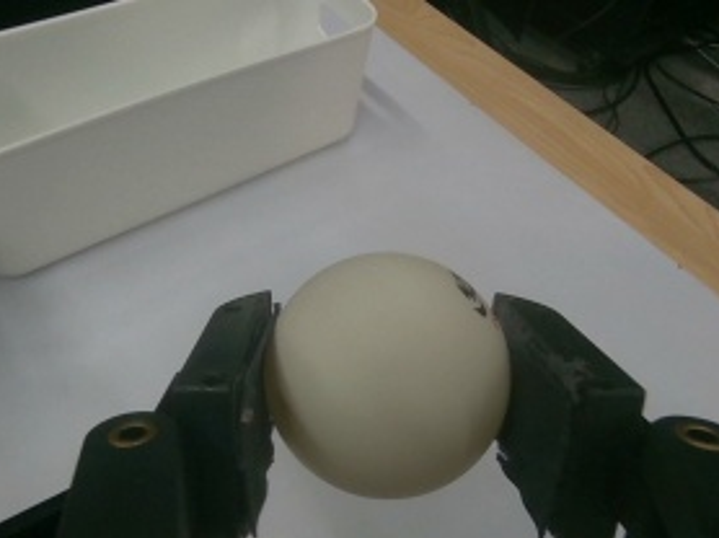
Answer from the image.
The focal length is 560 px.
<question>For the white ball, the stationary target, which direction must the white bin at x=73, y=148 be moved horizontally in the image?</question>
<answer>right</answer>
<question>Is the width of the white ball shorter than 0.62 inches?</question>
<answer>no</answer>
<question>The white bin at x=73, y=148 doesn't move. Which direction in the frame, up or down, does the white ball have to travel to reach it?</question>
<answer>up</answer>
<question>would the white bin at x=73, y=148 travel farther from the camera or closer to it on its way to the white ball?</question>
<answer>closer</answer>
